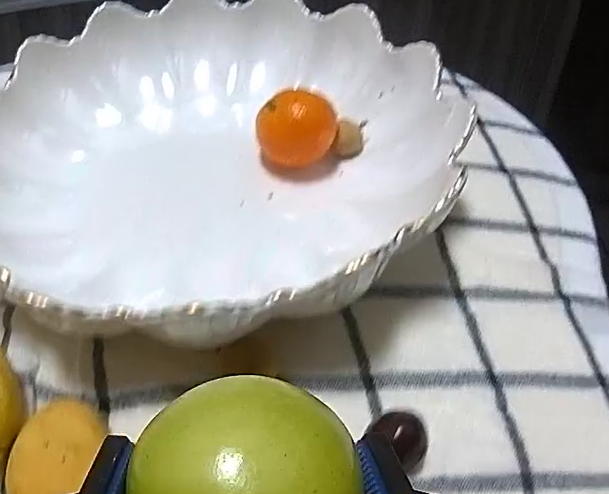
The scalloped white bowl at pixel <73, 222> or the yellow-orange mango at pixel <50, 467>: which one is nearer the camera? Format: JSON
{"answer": "yellow-orange mango"}

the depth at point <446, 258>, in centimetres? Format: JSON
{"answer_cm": 30.2}

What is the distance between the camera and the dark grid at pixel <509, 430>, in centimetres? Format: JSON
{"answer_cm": 23.3}

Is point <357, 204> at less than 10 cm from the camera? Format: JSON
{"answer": false}

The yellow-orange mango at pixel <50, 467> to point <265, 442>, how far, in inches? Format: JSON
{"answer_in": 5.1}

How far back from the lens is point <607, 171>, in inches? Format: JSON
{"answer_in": 31.3}

